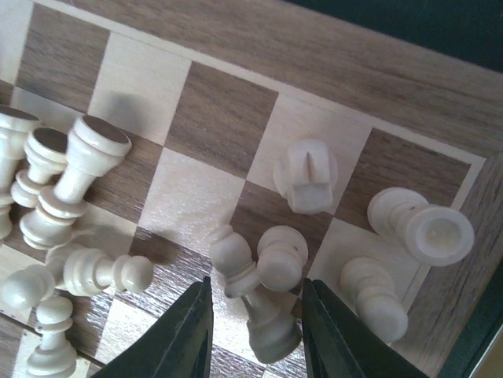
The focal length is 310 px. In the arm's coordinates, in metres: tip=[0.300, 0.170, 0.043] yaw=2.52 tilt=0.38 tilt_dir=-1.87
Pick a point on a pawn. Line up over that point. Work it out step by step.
Pawn: pixel (281, 250)
Where the gripper would land: (257, 297)
Error right in the image ≈ 0.008 m
Error up in the image ≈ 0.018 m
Image right, in the arm's axes = (cos(yaw), sin(yaw)) = (cos(2.52), sin(2.52)) = (-0.813, 0.582)
Image up, in the arm's axes = (-sin(yaw), cos(yaw)) = (-0.582, -0.813)
Move = error right × image right + error up × image up = 0.008 × (-0.813, 0.582) + 0.018 × (-0.582, -0.813) = (-0.017, -0.010) m
Goal = tip + move = (0.300, 0.170) + (-0.017, -0.010) = (0.283, 0.160) m
Distance to move = √((-0.017)² + (-0.010)²) = 0.01972 m
Lined up before moving (within 0.02 m)? 0.01972 < 0.02, so yes
